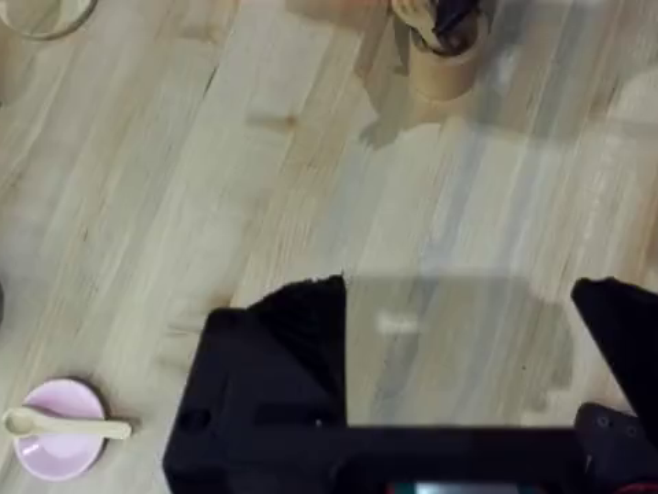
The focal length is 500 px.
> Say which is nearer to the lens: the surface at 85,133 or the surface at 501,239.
the surface at 501,239
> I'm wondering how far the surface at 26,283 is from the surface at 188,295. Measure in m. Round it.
~0.15 m
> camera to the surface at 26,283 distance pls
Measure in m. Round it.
~0.45 m
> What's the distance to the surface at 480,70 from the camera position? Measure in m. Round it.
~0.43 m
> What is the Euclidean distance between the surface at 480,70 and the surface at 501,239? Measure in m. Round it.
~0.15 m
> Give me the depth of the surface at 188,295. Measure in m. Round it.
~0.43 m
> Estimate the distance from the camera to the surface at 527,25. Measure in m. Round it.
~0.43 m
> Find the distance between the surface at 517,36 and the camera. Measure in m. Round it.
~0.43 m
